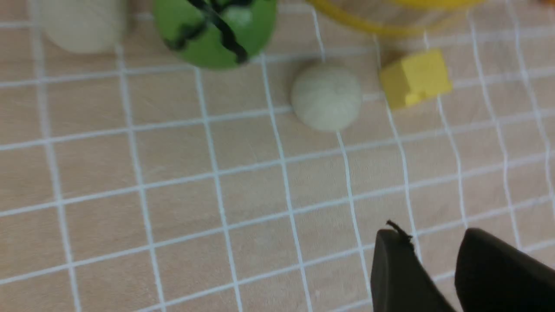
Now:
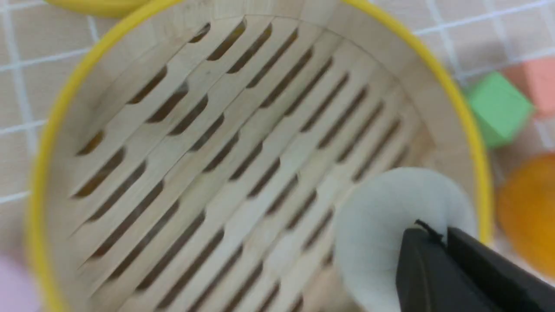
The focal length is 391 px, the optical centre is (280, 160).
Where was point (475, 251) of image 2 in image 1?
on the gripper
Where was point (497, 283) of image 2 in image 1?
on the gripper
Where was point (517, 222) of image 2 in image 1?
out of view
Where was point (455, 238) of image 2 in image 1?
on the gripper
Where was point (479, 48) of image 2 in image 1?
out of view
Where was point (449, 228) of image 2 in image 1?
on the gripper
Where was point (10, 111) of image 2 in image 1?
out of view
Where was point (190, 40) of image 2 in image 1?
out of view
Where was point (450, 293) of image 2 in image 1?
on the gripper
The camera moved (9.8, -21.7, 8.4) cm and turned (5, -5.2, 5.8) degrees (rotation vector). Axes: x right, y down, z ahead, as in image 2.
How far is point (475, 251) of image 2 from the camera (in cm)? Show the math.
In image 1: it moves with the camera, so can't triangulate
Depth: about 9.8 cm
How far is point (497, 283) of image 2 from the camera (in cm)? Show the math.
In image 1: it moves with the camera, so can't triangulate
Depth: about 8.7 cm
